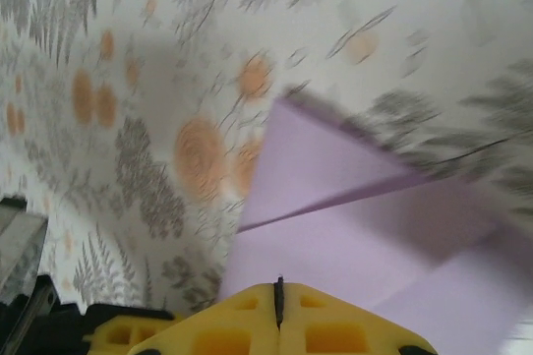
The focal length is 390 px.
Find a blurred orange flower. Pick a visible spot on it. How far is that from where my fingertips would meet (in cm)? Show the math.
Where the fingertips would meet: at (279, 303), depth ≈ 9.3 cm
Blurred orange flower: at (198, 157), depth ≈ 18.4 cm
Forward = object depth - fingertip depth = 18.4 - 9.3 = 9.1 cm
Right of the fingertips ≈ -3.8 cm
Down from the fingertips ≈ -3.5 cm
Total distance = √(forward² + right² + down²) = √(9.1² + (-3.8)² + (-3.5)²) = 10.5 cm
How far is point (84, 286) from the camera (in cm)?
30.9
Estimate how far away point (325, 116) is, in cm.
13.1
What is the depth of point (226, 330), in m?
0.070
